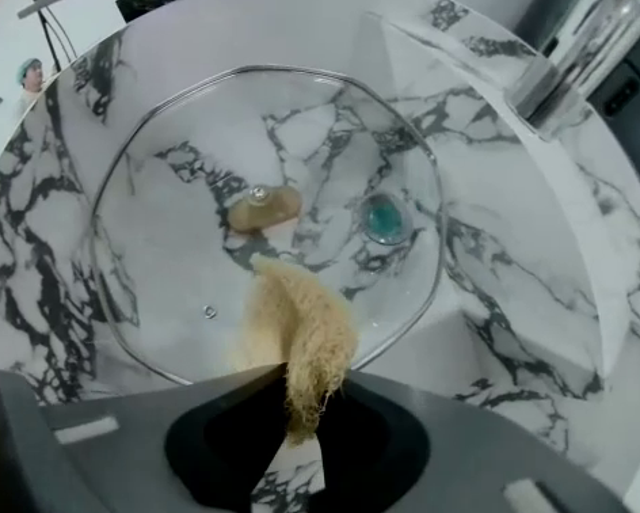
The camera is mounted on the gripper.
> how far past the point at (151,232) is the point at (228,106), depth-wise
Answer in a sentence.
Depth difference is 0.03 m.
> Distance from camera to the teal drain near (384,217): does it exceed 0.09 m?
yes
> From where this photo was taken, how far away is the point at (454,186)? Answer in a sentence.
I'd say 0.16 m.
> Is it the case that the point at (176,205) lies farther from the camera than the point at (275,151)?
no
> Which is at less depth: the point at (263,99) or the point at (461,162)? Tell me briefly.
Closer: the point at (461,162)
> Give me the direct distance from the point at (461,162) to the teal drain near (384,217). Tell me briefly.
approx 0.09 m
